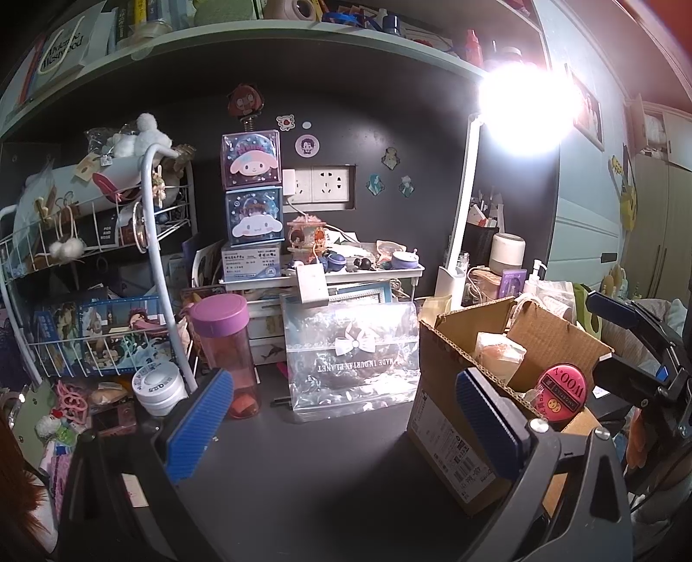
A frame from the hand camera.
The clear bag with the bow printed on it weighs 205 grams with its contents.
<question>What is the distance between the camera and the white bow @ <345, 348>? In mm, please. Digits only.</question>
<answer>391</answer>
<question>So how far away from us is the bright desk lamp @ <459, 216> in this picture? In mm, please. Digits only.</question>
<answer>458</answer>
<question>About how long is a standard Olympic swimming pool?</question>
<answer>50 metres</answer>
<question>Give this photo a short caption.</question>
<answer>A cluttered desk under a bright lamp</answer>
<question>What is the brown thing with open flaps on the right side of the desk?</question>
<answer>An open cardboard box</answer>
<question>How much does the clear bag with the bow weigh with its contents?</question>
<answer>It weighs 205 grams with its contents.</answer>
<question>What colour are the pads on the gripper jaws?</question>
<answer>The pads on the gripper jaws are blue.</answer>
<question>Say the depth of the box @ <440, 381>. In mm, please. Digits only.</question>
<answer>228</answer>
